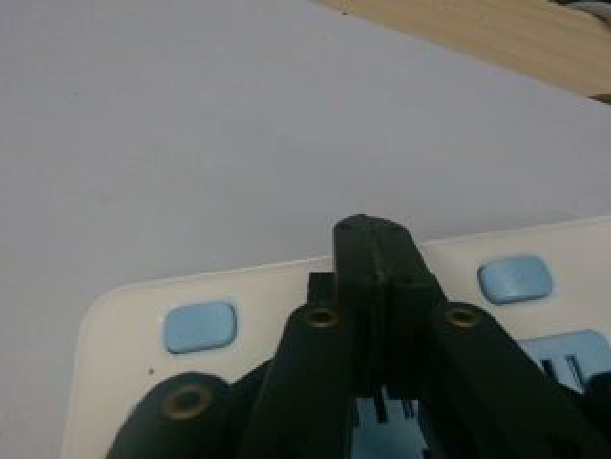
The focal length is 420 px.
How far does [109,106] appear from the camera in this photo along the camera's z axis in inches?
7.55

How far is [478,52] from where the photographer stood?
222mm

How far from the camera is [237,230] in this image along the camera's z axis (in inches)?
6.14

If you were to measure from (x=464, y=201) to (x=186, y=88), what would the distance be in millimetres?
134

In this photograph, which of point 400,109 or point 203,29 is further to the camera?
point 203,29

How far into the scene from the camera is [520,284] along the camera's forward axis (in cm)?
10.5

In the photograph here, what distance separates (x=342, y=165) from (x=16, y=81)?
0.534 ft

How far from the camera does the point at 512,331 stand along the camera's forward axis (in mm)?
101

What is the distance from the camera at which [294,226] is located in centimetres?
15.5

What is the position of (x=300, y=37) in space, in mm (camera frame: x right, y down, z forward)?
(-2, -96, 207)

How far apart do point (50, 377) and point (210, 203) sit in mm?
77

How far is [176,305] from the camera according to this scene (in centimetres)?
11.2

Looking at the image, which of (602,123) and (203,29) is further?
(203,29)

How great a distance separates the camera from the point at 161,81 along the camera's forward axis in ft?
0.649

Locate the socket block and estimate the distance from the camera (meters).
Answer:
(585, 251), 0.110 meters

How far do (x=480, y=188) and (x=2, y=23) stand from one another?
0.833ft

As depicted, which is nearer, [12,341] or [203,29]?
[12,341]

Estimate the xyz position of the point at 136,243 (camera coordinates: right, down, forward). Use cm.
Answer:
(-6.2, 0.5, 15.6)
